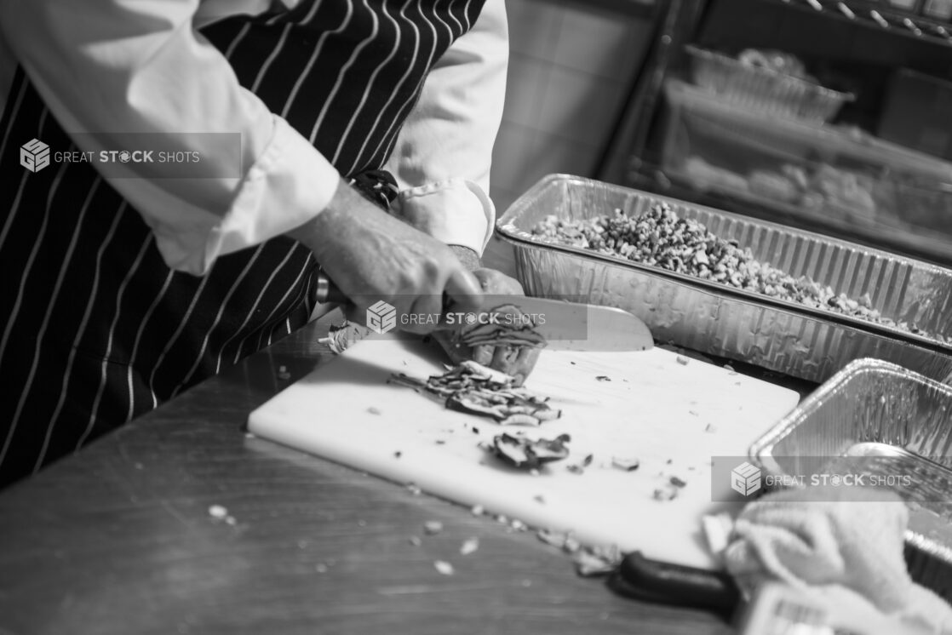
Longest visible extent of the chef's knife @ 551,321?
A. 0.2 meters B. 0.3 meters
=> B.
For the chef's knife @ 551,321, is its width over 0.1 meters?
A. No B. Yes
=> A.
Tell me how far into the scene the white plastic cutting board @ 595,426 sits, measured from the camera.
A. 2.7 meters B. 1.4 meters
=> B.
